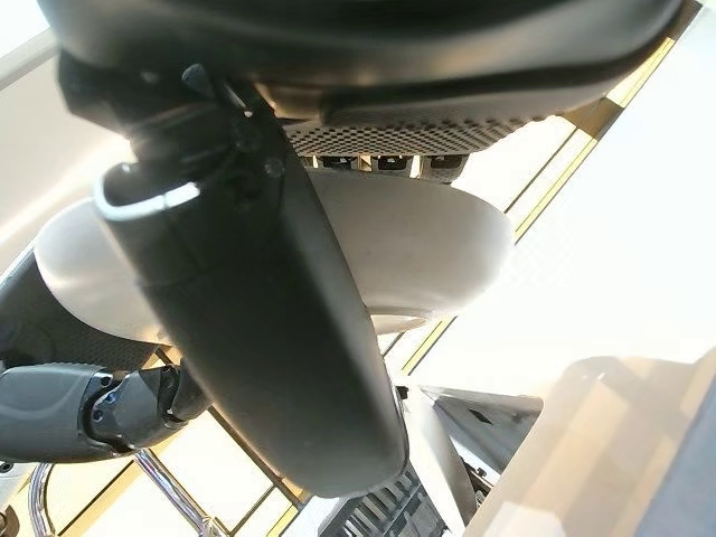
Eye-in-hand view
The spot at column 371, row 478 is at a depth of 8.5 centimetres.
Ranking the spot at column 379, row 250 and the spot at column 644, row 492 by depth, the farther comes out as the spot at column 644, row 492.
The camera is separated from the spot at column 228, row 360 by 6.5 centimetres.
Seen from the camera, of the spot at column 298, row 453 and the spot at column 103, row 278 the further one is the spot at column 103, row 278.
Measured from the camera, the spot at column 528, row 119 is 6.8 centimetres away.
